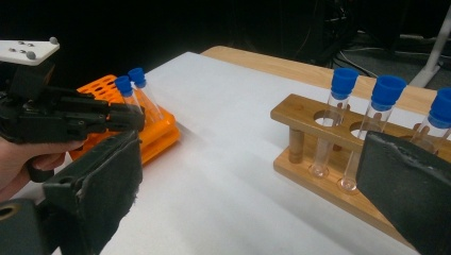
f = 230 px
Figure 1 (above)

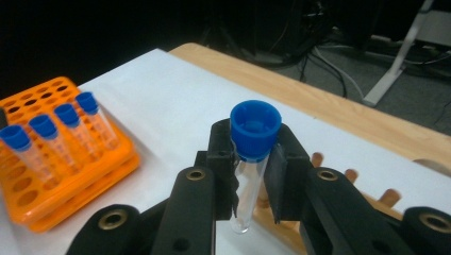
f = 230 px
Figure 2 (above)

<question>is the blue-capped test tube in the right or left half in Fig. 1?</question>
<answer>Right</answer>
